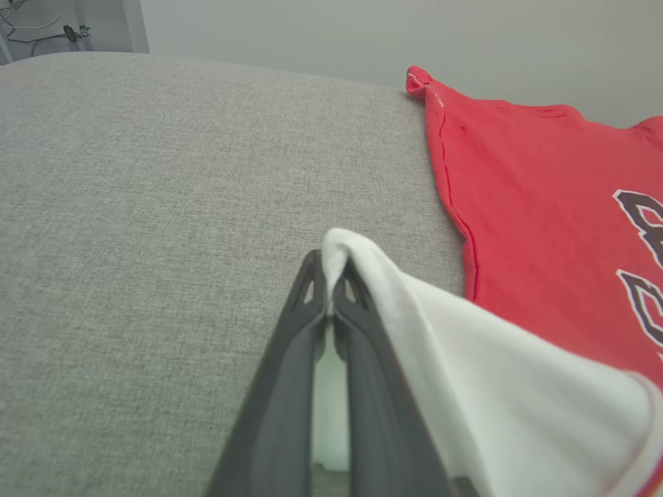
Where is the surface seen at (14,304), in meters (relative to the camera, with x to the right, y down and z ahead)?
(-0.125, 0.022, 0.123)

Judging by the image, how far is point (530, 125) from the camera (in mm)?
294

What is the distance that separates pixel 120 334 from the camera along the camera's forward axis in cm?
12.3

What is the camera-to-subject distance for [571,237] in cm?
19.4

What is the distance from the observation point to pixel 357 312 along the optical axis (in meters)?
0.080

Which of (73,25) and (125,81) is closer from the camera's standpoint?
(125,81)

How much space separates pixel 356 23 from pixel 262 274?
0.481m

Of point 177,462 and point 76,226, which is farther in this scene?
point 76,226

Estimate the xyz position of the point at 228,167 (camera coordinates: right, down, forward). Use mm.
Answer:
(-60, -47, 192)

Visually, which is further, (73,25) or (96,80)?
(73,25)

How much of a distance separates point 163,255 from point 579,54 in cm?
63.0

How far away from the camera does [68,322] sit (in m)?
0.122

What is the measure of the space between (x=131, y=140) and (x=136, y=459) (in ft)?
0.572

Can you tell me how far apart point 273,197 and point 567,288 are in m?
0.155

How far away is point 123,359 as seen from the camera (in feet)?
0.387

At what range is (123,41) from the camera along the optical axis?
3.795 ft

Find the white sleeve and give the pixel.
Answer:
(460, 359)

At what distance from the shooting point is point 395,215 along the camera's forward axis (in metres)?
0.185
